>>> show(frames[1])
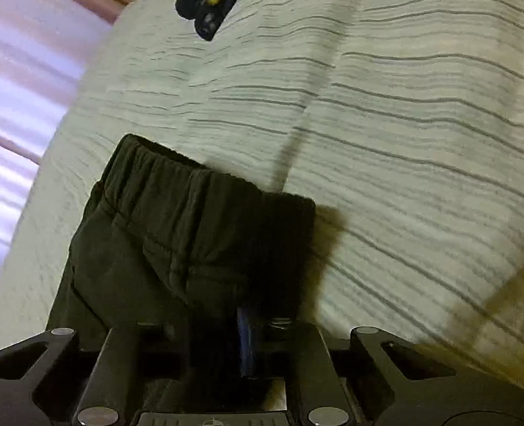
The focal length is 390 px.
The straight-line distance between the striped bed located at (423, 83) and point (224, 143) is 16.4 centimetres.
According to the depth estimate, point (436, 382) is 6.6 centimetres from the camera.
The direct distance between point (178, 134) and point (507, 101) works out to 31.2 centimetres.
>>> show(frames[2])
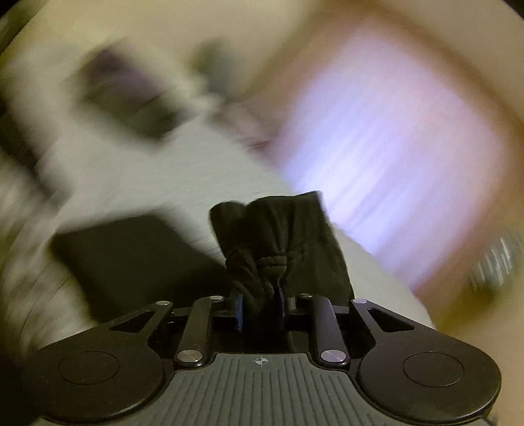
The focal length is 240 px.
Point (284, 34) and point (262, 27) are 33.7 centimetres apart.
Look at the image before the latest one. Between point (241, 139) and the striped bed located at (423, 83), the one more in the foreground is the striped bed located at (423, 83).
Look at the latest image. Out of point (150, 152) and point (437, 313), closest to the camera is point (150, 152).
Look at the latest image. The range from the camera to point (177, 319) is 8.3 centimetres.
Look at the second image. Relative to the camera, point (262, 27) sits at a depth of 136.4 centimetres.
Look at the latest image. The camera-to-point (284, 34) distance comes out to 159.5 centimetres.
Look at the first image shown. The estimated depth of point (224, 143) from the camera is 29.1 centimetres.
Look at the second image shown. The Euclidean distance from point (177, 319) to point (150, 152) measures 50.3 centimetres.
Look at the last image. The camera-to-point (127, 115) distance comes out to 49.2 centimetres.
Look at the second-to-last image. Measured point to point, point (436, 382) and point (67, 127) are 129.2 centimetres apart.
